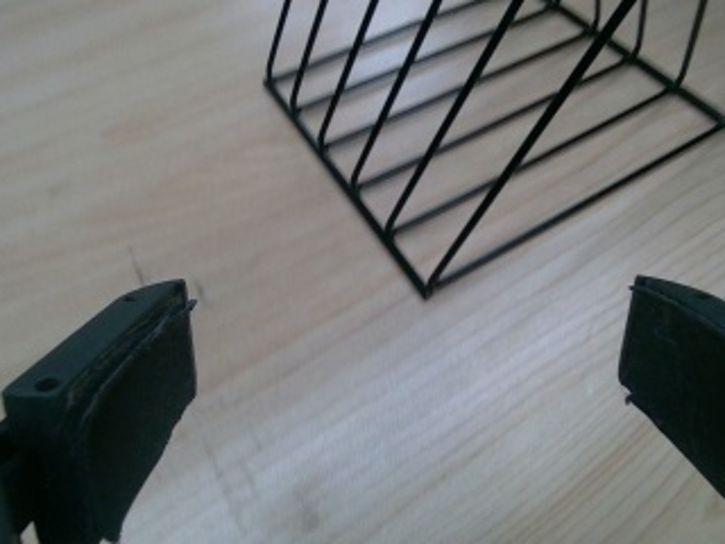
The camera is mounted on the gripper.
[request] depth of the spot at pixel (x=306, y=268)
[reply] Around 215 millimetres
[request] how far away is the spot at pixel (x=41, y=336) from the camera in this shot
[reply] Around 200 millimetres
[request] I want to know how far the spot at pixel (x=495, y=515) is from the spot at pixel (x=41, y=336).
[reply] Around 189 millimetres
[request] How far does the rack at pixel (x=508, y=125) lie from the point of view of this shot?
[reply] Around 257 millimetres
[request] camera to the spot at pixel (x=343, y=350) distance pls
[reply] Around 196 millimetres
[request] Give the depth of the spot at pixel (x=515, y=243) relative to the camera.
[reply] Around 220 millimetres
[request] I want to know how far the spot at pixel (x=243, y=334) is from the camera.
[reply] Around 200 millimetres
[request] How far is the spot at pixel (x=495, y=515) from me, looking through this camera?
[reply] Around 166 millimetres
